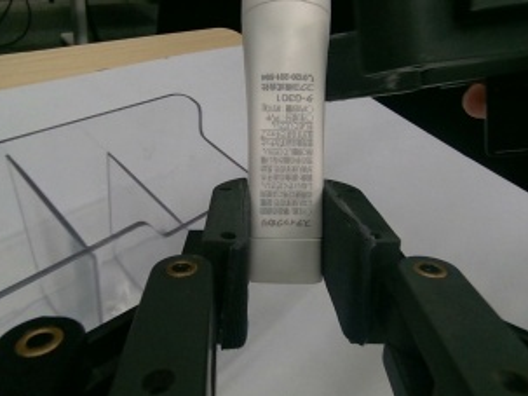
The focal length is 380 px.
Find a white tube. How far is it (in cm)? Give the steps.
Location: (284, 23)
Opposite edges: (250, 141), (323, 141)
Size in pixels = 323 - 250 = 73 px
Physical size ≈ 1.7 cm
Distance from the camera = focal length · physical size / size in pixels = 380 · 1.7 / 73 = 8.8 cm
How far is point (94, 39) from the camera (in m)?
1.707
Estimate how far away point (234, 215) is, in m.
0.082
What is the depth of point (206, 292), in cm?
6.4
